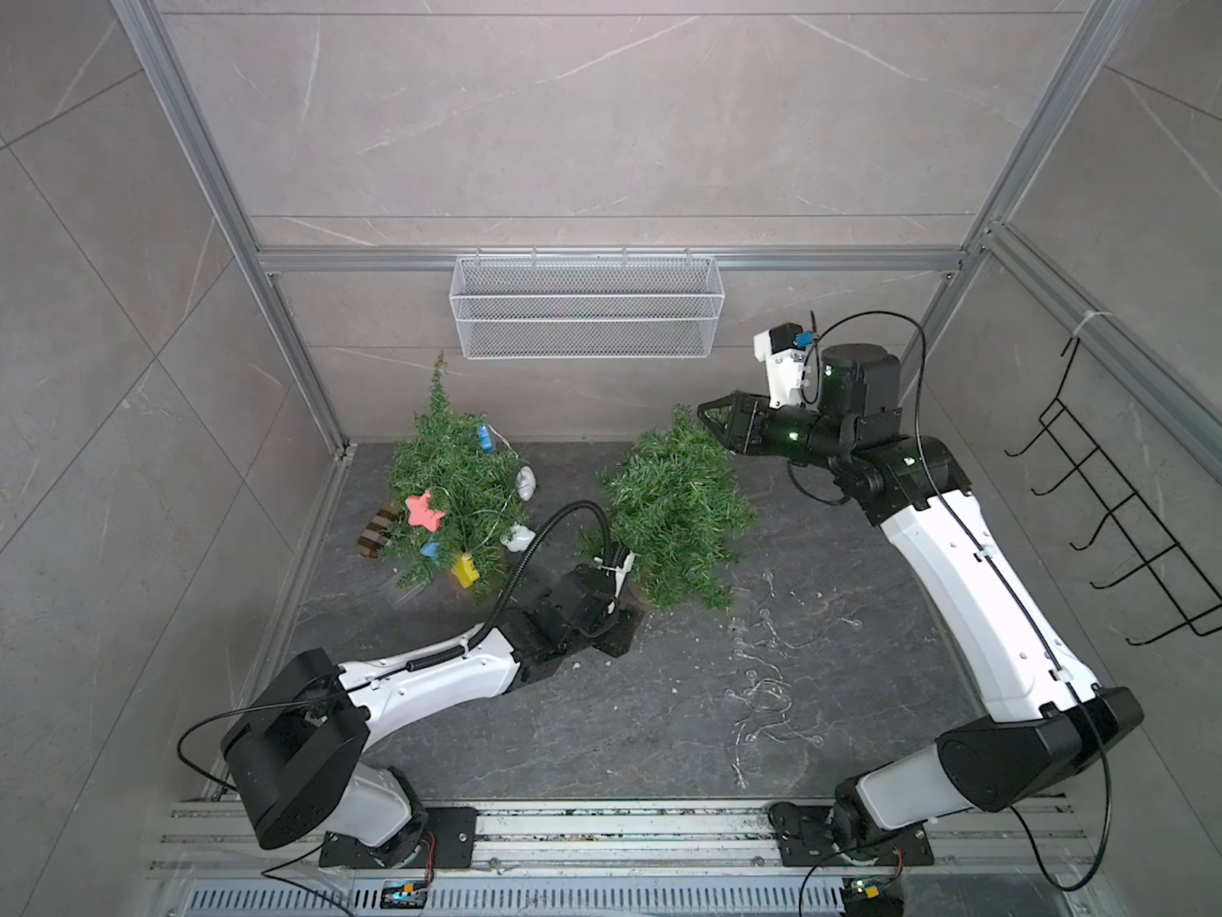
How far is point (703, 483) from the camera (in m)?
0.766
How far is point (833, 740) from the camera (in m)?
0.836
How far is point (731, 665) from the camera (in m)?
0.912
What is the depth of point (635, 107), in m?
0.778
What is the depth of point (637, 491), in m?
0.754
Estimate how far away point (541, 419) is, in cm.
120.1
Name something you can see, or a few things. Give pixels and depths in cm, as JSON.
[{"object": "black wire hook rack", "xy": [1207, 611], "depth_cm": 59.6}, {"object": "loose thin wire pile", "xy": [766, 698], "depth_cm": 87.3}]
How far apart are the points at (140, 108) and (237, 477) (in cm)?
51.5
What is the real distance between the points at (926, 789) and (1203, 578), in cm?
38.6
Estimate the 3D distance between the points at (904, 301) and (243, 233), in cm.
114.0
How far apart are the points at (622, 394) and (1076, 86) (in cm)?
79.0
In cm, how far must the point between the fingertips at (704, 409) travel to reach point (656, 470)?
9.9
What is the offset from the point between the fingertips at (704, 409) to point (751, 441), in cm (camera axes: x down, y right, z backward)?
4.8, 3.2, 9.0
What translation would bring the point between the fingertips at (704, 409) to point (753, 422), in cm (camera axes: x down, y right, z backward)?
2.9, 3.1, 9.8
